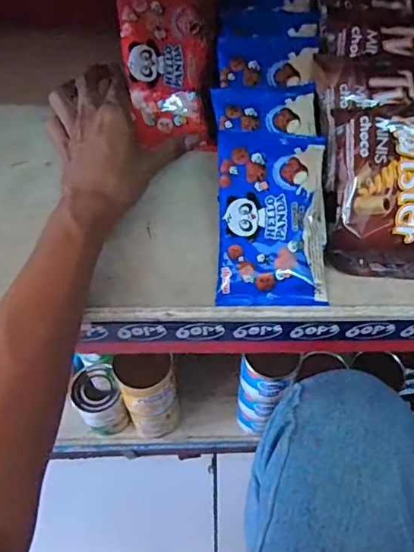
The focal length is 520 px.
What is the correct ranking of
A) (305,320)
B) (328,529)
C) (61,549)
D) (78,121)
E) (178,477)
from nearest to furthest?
(328,529) < (305,320) < (78,121) < (61,549) < (178,477)

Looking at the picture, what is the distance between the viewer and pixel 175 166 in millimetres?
491

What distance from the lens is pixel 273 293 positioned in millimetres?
414

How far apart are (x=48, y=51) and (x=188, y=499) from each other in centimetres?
122.0

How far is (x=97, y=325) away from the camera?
414 mm

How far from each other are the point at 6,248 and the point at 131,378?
0.791 feet

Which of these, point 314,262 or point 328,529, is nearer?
point 328,529

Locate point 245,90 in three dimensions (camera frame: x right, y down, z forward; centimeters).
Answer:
(3.5, -16.4, 46.6)

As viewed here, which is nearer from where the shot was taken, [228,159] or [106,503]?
[228,159]

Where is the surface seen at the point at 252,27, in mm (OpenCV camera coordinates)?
(44, -233, 494)

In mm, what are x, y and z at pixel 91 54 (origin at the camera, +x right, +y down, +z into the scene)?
(-126, -243, 592)

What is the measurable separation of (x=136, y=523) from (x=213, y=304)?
3.785ft

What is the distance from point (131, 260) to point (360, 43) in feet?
0.92

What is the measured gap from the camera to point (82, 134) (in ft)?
1.47

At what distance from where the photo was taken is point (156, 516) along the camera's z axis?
4.553ft

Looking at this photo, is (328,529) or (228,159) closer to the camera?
(328,529)

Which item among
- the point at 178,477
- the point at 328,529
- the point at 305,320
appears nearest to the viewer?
the point at 328,529

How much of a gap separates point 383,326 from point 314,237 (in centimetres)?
9.3

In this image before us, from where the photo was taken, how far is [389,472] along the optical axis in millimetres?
334

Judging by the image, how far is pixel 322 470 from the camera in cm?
33.7

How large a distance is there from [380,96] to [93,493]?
120.6cm

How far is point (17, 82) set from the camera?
587mm

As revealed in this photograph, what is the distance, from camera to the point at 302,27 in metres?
0.49
